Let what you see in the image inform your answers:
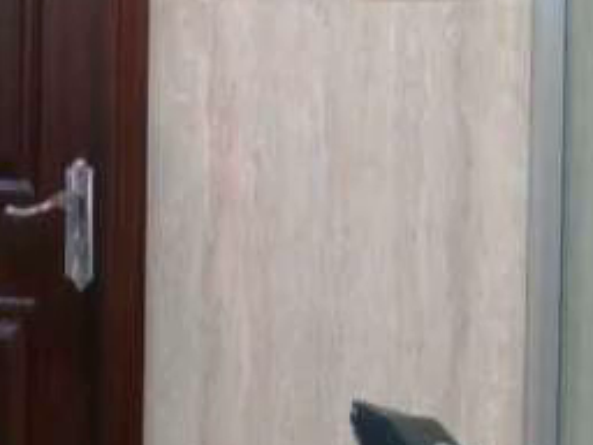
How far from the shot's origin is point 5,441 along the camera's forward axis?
3.684 feet

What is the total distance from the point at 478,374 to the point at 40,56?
724 mm

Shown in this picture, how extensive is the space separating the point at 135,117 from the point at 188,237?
14.7 cm

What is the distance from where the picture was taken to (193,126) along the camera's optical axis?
41.28 inches

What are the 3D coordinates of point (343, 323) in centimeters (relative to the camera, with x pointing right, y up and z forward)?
(5.8, -10.2, 107.5)

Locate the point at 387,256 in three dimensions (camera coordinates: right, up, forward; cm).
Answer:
(11.7, -3.3, 107.8)

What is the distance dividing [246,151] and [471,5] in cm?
33.7

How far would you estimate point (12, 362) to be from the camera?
3.686ft

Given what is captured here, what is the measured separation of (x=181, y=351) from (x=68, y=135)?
313mm

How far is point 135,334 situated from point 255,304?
17.1 centimetres

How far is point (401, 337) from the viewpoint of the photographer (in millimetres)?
1083

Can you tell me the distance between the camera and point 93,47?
1127 millimetres

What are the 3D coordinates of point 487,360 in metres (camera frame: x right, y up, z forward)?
(0.247, -0.137, 1.094)

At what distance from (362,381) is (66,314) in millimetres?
447

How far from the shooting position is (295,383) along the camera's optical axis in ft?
3.512

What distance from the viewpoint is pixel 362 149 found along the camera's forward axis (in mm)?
1072

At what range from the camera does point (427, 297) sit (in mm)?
1085

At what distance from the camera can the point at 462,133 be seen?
1.084 m
